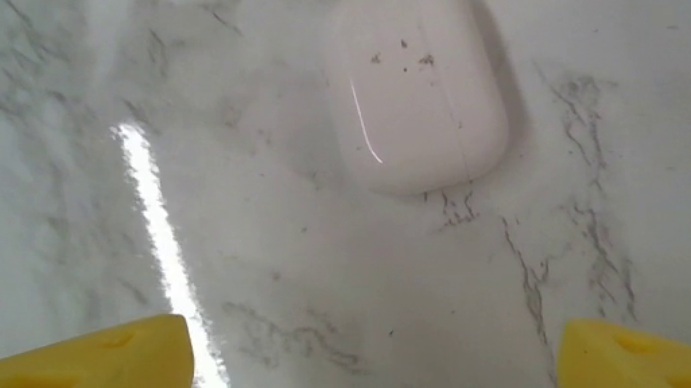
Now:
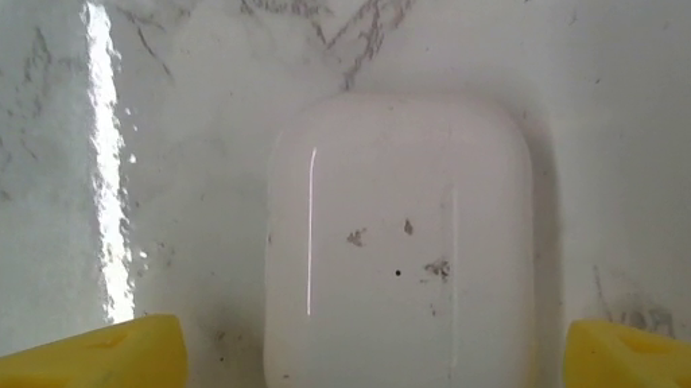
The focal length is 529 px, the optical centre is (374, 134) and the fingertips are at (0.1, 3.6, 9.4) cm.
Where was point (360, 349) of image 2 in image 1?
[395, 117]
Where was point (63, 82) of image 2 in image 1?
[175, 56]
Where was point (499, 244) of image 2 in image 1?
[459, 41]
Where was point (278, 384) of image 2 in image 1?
[354, 157]
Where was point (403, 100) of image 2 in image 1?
out of view
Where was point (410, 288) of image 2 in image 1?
[414, 75]
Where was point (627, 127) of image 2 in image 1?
out of view
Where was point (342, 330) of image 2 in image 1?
[382, 111]
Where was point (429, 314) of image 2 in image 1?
[429, 85]
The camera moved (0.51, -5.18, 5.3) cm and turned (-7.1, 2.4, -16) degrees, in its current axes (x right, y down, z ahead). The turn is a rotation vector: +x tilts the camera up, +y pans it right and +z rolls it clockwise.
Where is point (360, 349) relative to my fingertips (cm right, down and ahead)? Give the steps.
Match in image 1: (395, 117)
Lens distortion: small
Without the rotation = (395, 117) rotated by (7.1, -2.4, 16) degrees = (386, 55)
Disparity in y = 55 - 349 = -294 px
Pixels from centre = 55 - 134 = -79 px
Depth = (focal length * move down - pixels from centre * move ahead) / disparity = (529 * (-5.18) - (-79) * 5.3) / (-294) = (-2740.22 - (-418.7)) / (-294) = -2321.52 / (-294) = 7.9 cm
Right of the camera = (x - centre x) * depth / focal length = (360 - 374) * 7.9 / 529 = -0.2 cm
Down from the camera = (y - centre y) * depth / focal length = (349 - 134) * 7.9 / 529 = 3.2 cm
Offset = (right, down, depth) - fingertips = (-0.2, 3.2, 7.9) - (0.1, 3.6, 9.4) = (-0.3, -0.4, -1.5) cm
Would the fingertips close on that exact spot? yes
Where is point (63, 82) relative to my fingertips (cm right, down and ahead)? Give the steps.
Match in image 1: (175, 56)
Lens distortion: small
Without the rotation = (175, 56) rotated by (7.1, -2.4, 16) degrees = (183, -72)
Disparity in y = -72 - 82 = -154 px
Pixels from centre = -72 - 134 = -206 px
Depth = (focal length * move down - pixels from centre * move ahead) / disparity = (529 * (-5.18) - (-206) * 5.3) / (-154) = (-2740.22 - (-1091.8)) / (-154) = -1648.42 / (-154) = 10.7 cm
Right of the camera = (x - centre x) * depth / focal length = (63 - 374) * 10.7 / 529 = -6.3 cm
Down from the camera = (y - centre y) * depth / focal length = (82 - 134) * 10.7 / 529 = -1.1 cm
Offset = (right, down, depth) - fingertips = (-6.3, -1.1, 10.7) - (0.1, 3.6, 9.4) = (-6.4, -4.7, 1.3) cm
Would the fingertips close on that exact spot? no
